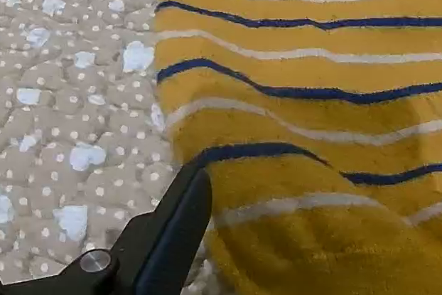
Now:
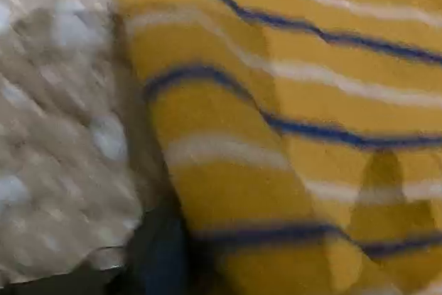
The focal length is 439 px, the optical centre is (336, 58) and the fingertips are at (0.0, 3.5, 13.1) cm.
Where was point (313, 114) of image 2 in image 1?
[313, 86]
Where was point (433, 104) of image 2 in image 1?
[430, 59]
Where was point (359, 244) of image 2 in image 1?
[357, 175]
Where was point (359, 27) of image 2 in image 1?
[354, 13]
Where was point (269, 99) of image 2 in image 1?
[274, 78]
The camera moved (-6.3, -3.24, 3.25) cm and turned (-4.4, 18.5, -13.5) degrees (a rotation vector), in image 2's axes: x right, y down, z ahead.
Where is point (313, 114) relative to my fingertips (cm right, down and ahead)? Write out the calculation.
Same point in image 1: (313, 86)
Lens distortion: small
Without the rotation = (313, 86) rotated by (4.4, -18.5, 13.5) degrees = (162, 29)
Shift in x = 162 - 313 = -151 px
Pixels from centre = 162 - 336 = -174 px
Depth = (focal length * move right - pixels from centre * move ahead) / shift = (439 * (-6.3) - (-174) * 3.25) / (-151) = (-2765.7 - (-565.5)) / (-151) = -2200.2 / (-151) = 14.6 cm
Right of the camera = (x - centre x) * depth / focal length = (313 - 336) * 14.6 / 439 = -0.8 cm
Down from the camera = (y - centre y) * depth / focal length = (114 - 58) * 14.6 / 439 = 1.9 cm
From the fingertips = (right, down, depth) - fingertips = (-0.8, 1.9, 14.6) - (0.0, 3.5, 13.1) = (-0.8, -1.6, 1.5) cm
If I closed now, would that point be between the fingertips? no
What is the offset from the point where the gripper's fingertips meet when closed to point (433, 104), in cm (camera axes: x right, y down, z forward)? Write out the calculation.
Same point in image 1: (430, 59)
Lens distortion: small
Without the rotation = (430, 59) rotated by (4.4, -18.5, 13.5) degrees = (289, 31)
Shift in x = 289 - 433 = -144 px
Pixels from centre = 289 - 336 = -47 px
Depth = (focal length * move right - pixels from centre * move ahead) / shift = (439 * (-6.3) - (-47) * 3.25) / (-144) = (-2765.7 - (-152.75)) / (-144) = -2612.95 / (-144) = 18.1 cm
Right of the camera = (x - centre x) * depth / focal length = (433 - 336) * 18.1 / 439 = 4.0 cm
Down from the camera = (y - centre y) * depth / focal length = (104 - 58) * 18.1 / 439 = 1.9 cm
From the fingertips = (right, down, depth) - fingertips = (4.0, 1.9, 18.1) - (0.0, 3.5, 13.1) = (4.0, -1.6, 5.0) cm
If I closed now, would that point be between the fingertips? no
